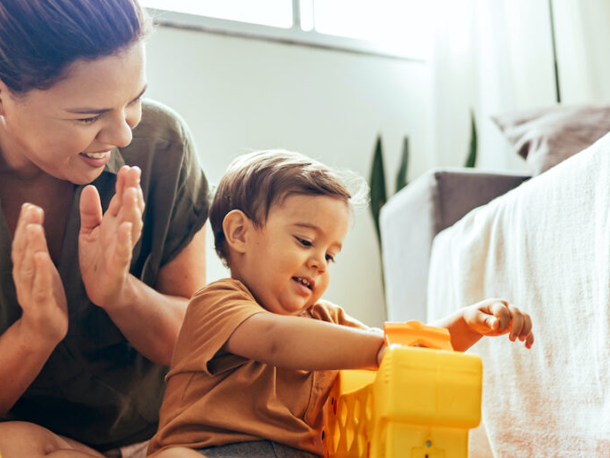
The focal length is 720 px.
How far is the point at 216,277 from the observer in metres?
1.94

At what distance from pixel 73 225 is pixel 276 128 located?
136cm

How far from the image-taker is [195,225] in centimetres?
102

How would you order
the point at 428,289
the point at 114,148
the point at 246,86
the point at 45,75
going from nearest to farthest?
the point at 45,75
the point at 114,148
the point at 428,289
the point at 246,86

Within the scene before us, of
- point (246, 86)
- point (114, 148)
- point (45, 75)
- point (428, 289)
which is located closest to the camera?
point (45, 75)

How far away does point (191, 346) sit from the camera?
0.80m

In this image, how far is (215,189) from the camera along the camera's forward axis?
1.06 metres

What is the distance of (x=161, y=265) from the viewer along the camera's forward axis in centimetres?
101

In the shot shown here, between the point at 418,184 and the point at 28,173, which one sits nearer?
the point at 28,173

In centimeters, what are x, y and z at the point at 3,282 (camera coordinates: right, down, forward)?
(-38, 7, 91)

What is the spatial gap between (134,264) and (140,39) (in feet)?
1.02

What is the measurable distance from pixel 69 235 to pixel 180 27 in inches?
54.0

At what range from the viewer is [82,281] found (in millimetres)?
923

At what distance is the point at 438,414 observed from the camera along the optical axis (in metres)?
0.60

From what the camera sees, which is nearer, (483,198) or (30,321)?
(30,321)

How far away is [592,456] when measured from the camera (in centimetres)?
94

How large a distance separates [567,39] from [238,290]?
6.04ft

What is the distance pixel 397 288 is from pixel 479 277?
0.51 metres

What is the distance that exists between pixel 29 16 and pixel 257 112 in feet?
4.76

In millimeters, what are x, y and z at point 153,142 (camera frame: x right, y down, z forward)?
(-210, -120, 1001)

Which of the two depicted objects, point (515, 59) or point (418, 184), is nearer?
point (418, 184)

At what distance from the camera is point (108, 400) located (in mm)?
982

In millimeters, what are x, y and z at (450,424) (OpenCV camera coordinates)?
(123, 165, 608)
